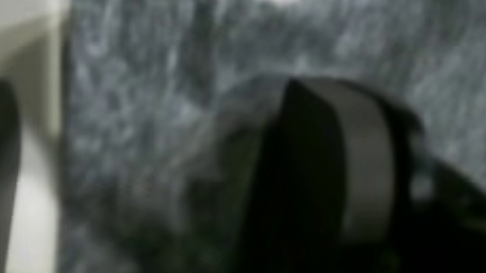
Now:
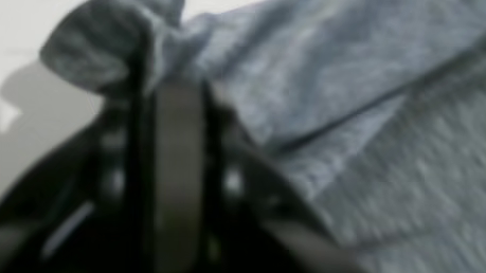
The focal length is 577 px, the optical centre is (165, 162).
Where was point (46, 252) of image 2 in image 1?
on the gripper
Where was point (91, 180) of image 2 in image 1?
on the gripper
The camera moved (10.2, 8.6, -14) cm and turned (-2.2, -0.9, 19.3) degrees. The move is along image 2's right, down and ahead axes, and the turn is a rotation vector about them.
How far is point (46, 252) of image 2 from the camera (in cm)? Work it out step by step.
Match in image 1: it moves with the camera, so can't triangulate
Estimated depth ≈ 7.9 cm
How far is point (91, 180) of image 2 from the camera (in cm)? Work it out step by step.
Match in image 1: it moves with the camera, so can't triangulate
Estimated depth ≈ 9.2 cm
